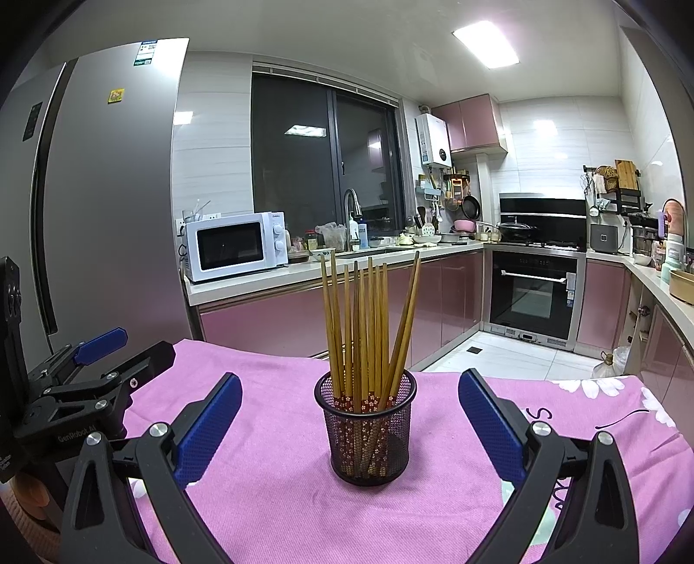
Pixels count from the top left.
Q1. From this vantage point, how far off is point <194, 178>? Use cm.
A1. 113.9 cm.

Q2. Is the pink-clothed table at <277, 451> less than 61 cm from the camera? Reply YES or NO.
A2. YES.

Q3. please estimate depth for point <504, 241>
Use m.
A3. 2.040 m.

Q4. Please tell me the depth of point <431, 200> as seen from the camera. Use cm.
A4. 227.2 cm.

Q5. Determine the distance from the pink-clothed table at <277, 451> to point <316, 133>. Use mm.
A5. 1957 mm.

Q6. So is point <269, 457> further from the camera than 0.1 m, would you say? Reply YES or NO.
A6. YES.

